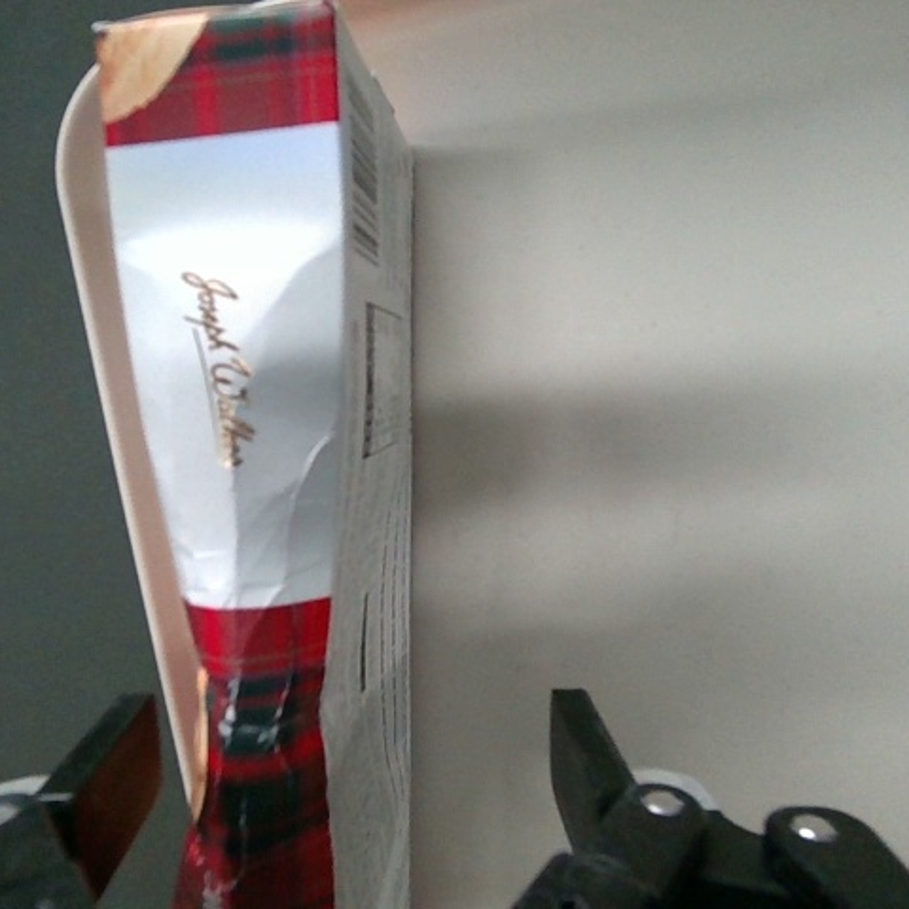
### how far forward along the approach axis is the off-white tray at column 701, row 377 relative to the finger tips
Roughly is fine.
Looks like 0.04 m.

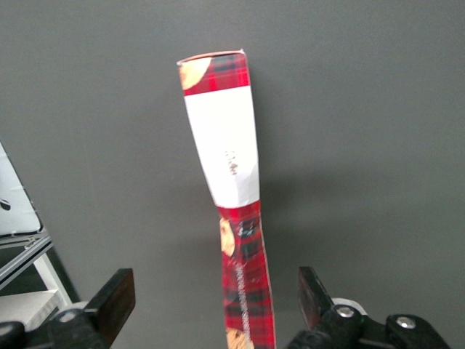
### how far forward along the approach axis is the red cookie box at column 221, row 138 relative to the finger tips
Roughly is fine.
Looks like 0.02 m.

